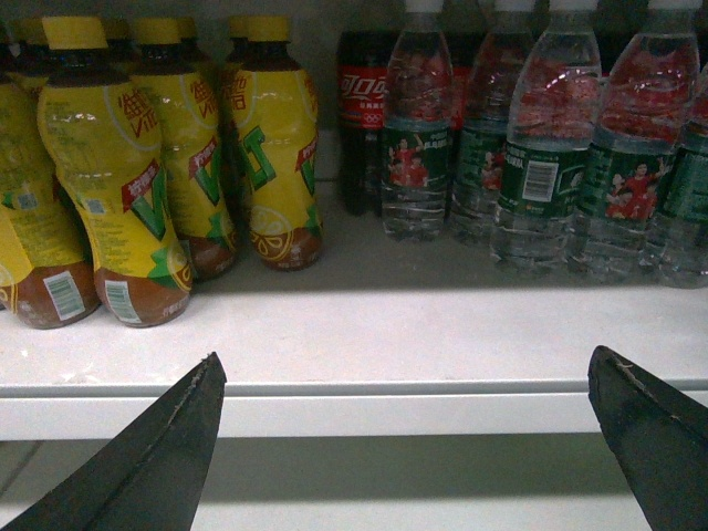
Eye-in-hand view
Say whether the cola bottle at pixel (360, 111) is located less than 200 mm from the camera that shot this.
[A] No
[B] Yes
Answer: A
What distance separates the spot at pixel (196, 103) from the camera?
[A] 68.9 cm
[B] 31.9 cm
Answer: B
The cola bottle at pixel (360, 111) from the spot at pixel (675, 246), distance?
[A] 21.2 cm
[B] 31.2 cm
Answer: B
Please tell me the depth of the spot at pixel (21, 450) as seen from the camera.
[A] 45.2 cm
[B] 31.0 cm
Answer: A
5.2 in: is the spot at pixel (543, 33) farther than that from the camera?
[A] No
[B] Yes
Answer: B
